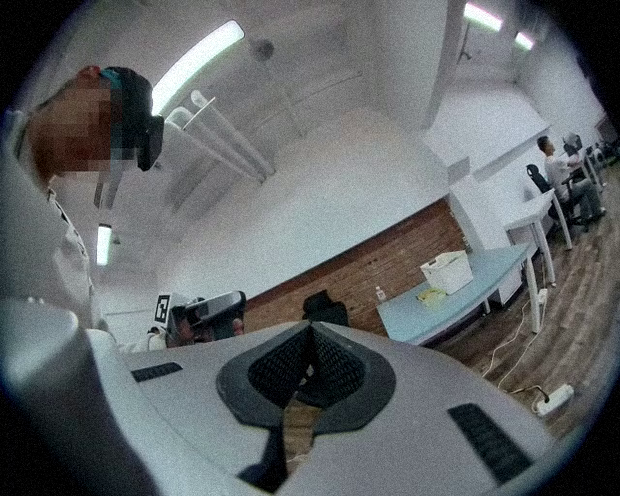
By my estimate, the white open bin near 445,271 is 74 centimetres from the camera.
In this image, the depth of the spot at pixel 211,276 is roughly 190 centimetres.
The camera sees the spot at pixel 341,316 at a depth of 124 centimetres.
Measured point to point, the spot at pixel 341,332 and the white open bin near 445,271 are 108 centimetres apart.
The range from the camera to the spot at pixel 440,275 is 78 centimetres.
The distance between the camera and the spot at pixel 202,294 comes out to 193 centimetres.
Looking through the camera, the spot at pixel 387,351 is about 6 centimetres away.
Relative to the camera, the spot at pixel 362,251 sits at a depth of 151 centimetres.
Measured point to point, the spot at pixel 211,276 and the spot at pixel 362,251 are 208 centimetres apart.
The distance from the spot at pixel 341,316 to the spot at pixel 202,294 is 207 centimetres.
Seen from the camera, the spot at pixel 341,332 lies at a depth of 9 centimetres.
